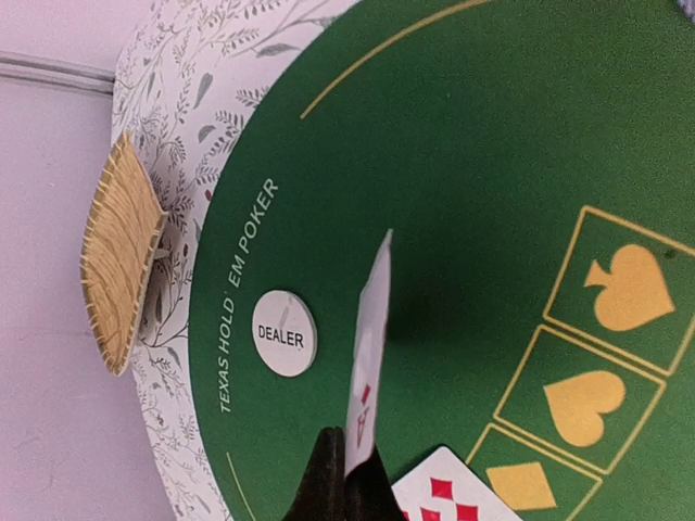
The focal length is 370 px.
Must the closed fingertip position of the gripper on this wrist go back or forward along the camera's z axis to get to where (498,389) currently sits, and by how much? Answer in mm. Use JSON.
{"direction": "forward", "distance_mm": 35}

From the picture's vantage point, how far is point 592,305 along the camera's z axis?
10.9cm

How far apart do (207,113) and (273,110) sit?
7.7cm

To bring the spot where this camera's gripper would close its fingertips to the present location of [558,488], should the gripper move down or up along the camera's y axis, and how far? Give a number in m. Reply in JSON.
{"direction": "down", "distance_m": 0.042}

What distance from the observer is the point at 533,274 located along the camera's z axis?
0.122 meters

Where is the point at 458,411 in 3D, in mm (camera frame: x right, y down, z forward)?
(47, 65, 139)

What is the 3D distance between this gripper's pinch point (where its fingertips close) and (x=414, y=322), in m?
0.068

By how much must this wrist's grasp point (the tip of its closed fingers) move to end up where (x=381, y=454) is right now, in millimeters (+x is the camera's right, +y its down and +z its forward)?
(18, 44, 67)

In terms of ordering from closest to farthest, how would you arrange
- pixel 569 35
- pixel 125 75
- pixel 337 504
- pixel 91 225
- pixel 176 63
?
1. pixel 337 504
2. pixel 569 35
3. pixel 176 63
4. pixel 91 225
5. pixel 125 75

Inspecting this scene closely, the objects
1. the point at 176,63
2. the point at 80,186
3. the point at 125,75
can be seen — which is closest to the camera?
the point at 176,63

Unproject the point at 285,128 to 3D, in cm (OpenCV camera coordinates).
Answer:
(-3.2, -6.9, 19.3)

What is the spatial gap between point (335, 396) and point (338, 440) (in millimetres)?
97

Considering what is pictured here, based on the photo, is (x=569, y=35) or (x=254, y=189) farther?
(x=254, y=189)

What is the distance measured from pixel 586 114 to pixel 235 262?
19.9cm

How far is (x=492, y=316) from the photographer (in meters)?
0.131

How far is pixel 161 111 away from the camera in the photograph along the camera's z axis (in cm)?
29.4

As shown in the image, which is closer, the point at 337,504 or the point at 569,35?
the point at 337,504

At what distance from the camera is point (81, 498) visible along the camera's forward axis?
0.298 metres

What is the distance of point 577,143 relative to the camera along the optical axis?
110 mm

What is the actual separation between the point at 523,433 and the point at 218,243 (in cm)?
20.2

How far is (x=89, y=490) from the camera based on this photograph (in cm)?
30.9

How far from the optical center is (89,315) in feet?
1.126

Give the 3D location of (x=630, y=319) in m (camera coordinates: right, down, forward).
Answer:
(0.098, 0.022, 0.100)

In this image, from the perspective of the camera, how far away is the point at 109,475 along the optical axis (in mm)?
333

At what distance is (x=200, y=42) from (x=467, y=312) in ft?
0.937

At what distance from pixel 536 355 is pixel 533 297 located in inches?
0.85

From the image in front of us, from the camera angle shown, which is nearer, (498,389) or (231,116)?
(498,389)
